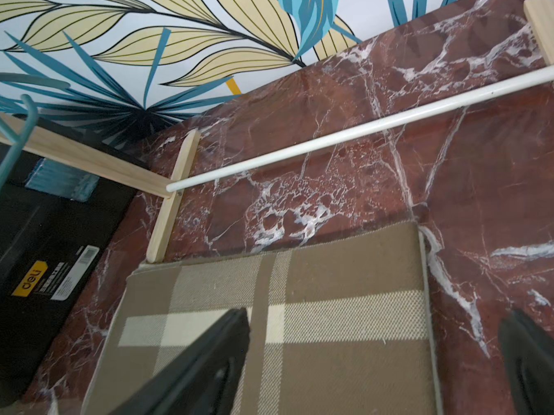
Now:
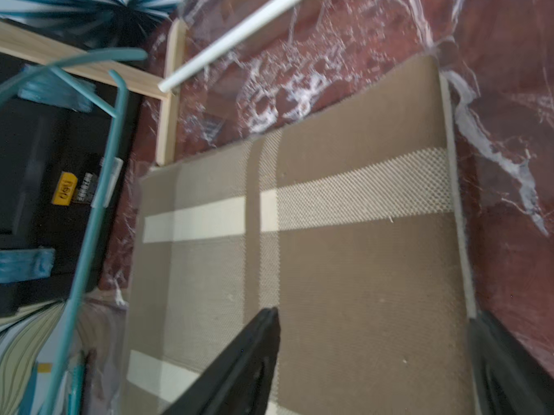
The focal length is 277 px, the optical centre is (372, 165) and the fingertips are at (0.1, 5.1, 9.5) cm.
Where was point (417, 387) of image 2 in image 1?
out of view
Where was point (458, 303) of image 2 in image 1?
[433, 411]
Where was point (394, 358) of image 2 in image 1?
out of view
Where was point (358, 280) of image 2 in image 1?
[355, 392]
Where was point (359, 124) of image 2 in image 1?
[361, 260]
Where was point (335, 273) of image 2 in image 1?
[335, 385]
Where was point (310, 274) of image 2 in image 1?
[311, 387]
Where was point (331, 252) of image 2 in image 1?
[332, 366]
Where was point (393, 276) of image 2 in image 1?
[384, 389]
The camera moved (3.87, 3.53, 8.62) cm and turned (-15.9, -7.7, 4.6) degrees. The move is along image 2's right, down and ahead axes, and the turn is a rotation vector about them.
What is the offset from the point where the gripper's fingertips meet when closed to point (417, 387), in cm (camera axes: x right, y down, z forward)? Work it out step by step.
Same point in image 1: out of view, so can't triangulate
Depth ~ 14.4 cm
Right of the camera ~ 2.4 cm
Down from the camera ~ 10.8 cm
From the fingertips = (right, down, depth) - fingertips = (2.4, 10.8, 14.4) - (0.1, 5.1, 9.5) = (2.3, 5.7, 4.9) cm
Would the fingertips close on that exact spot? no
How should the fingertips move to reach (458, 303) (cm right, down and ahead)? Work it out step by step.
Same point in image 1: (433, 411)
Lens distortion: small, but non-square pixels can throw off triangulation
Depth ~ 13.5 cm
Right of the camera ~ 4.2 cm
Down from the camera ~ 6.3 cm
From the fingertips = (right, down, depth) - fingertips = (4.2, 6.3, 13.5) - (0.1, 5.1, 9.5) = (4.1, 1.2, 4.0) cm
Would the fingertips close on that exact spot? no
